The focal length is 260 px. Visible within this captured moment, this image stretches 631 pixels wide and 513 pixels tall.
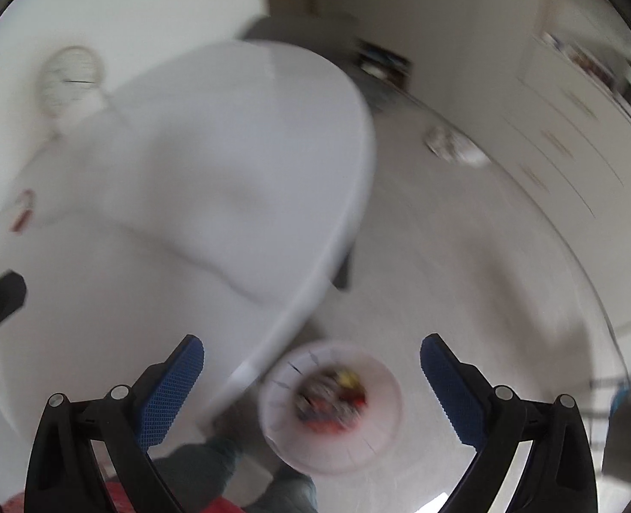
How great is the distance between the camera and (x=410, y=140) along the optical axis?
1.459 metres

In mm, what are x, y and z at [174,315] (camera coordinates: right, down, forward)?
(-152, 63, 250)

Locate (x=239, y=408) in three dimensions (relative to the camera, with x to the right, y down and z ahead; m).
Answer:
(-0.279, 0.557, 0.830)

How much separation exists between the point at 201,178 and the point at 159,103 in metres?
0.374

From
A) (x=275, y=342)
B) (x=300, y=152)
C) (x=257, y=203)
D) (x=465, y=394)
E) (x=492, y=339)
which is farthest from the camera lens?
(x=492, y=339)

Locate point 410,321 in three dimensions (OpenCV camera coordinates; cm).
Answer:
(37.5, 25.5, 97.0)

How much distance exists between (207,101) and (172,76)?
0.312m

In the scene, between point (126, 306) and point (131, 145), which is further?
point (131, 145)

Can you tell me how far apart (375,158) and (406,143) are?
26.9cm

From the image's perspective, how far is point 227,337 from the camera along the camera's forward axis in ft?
0.790

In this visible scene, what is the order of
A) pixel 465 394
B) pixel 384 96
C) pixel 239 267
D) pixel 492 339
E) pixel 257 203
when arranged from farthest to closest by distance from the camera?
pixel 384 96 > pixel 492 339 > pixel 257 203 > pixel 239 267 > pixel 465 394

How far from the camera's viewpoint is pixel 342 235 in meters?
0.292

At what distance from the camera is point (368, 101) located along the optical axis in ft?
5.499

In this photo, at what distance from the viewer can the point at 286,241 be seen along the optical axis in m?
0.288

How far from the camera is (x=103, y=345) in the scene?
0.230m

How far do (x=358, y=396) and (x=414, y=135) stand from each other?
1.534 m

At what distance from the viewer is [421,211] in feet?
3.953

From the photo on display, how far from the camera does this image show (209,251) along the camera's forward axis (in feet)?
0.935

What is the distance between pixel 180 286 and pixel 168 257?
47 mm

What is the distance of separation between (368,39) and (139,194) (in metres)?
2.250

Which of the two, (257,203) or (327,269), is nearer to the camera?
(327,269)

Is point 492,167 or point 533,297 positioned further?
point 492,167

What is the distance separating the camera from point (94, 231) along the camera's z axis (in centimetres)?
30.9
